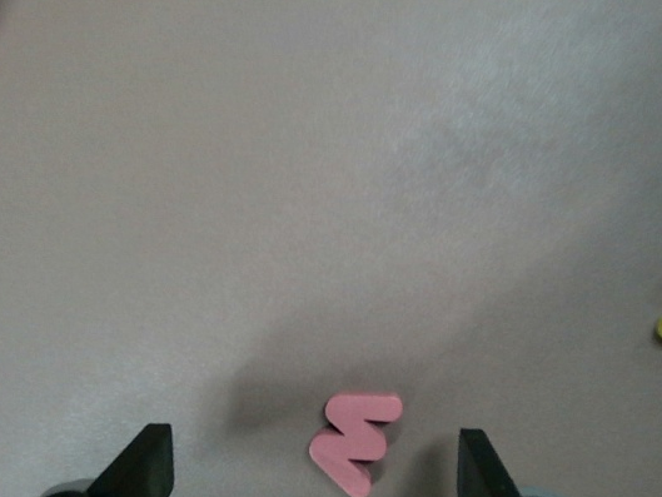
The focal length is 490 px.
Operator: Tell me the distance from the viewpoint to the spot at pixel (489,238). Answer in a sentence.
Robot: It's about 16.7 centimeters away.
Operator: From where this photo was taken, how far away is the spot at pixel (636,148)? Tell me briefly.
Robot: 16.6 centimeters.
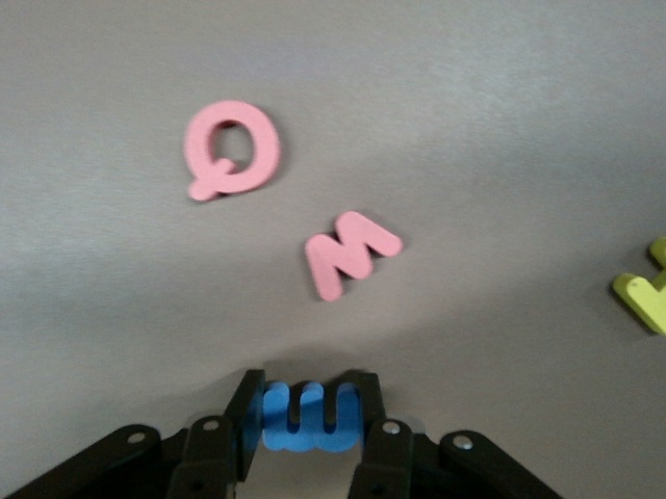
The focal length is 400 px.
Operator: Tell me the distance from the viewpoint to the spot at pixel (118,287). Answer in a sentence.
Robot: It's about 15.3 centimeters away.
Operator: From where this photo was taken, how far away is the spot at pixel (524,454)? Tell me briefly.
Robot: 16.9 centimeters.
